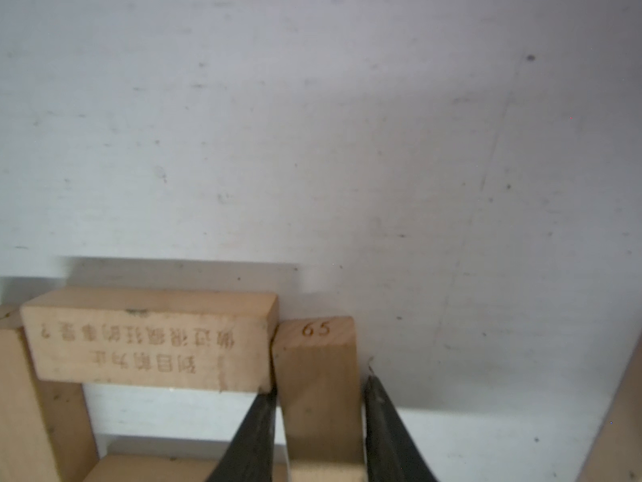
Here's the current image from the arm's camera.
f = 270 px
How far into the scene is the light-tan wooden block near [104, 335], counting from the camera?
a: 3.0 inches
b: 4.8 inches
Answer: a
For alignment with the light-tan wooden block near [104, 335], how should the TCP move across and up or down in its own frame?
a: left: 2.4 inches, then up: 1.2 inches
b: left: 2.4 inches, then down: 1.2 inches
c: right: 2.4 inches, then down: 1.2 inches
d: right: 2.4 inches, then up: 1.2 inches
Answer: a
